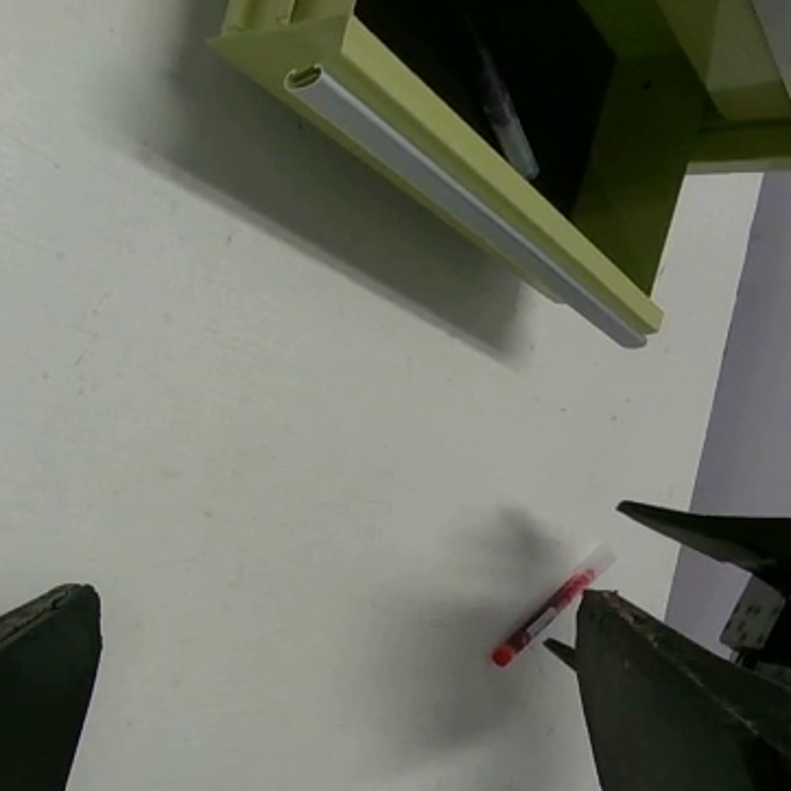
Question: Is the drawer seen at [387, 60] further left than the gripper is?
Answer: no

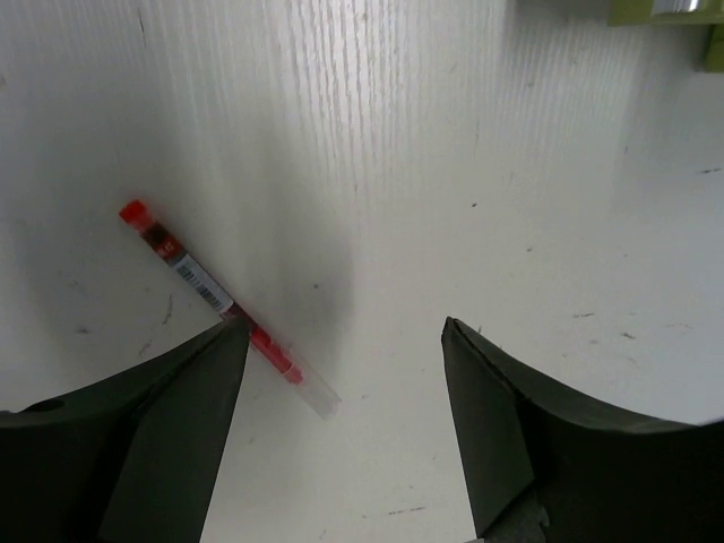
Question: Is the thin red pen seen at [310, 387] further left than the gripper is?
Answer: yes

